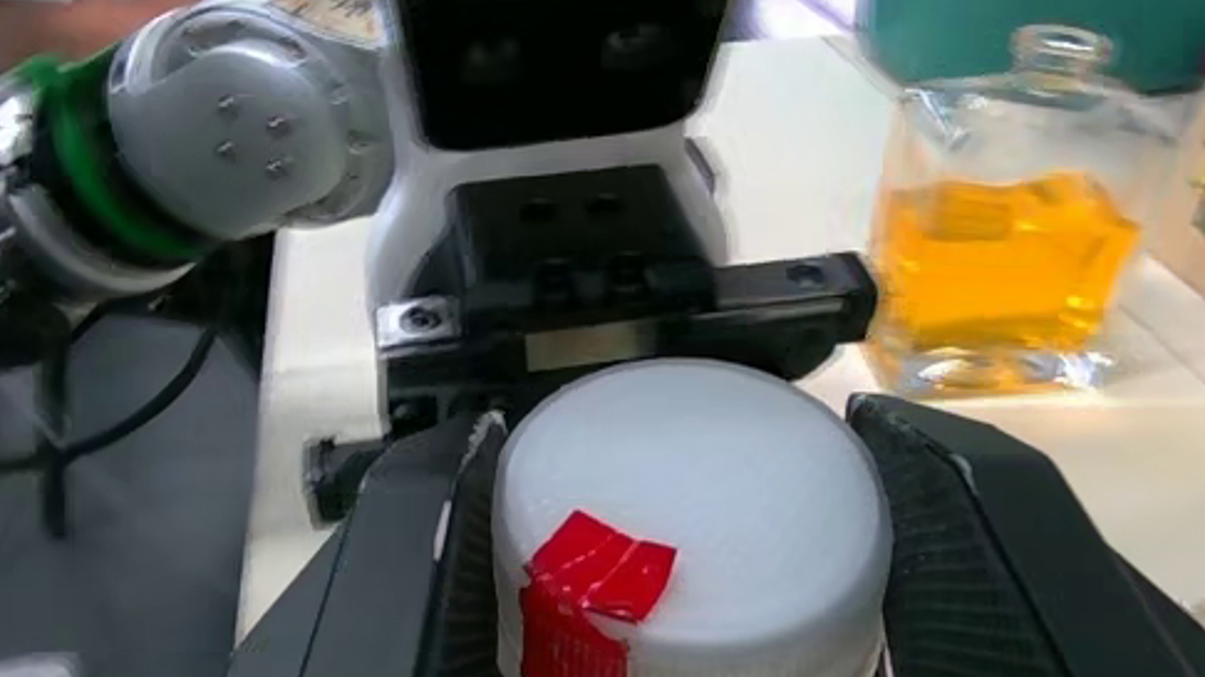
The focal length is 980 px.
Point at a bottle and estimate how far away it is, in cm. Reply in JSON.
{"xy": [1020, 174], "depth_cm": 34.6}
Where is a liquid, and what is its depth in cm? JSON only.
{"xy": [997, 274], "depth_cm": 36.4}
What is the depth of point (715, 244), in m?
0.151
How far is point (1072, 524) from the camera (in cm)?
6.9
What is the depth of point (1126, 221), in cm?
35.5
